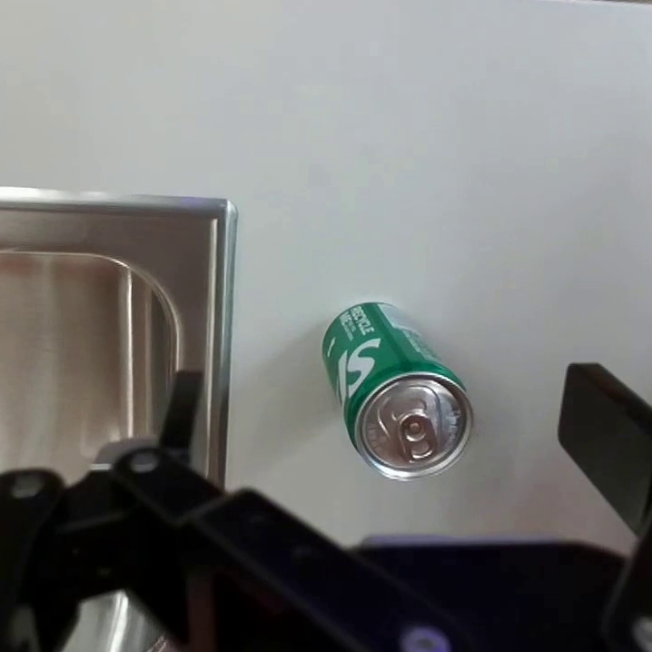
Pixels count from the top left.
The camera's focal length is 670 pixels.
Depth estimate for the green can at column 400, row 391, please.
31.0 cm

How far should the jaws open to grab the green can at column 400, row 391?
5.4 cm

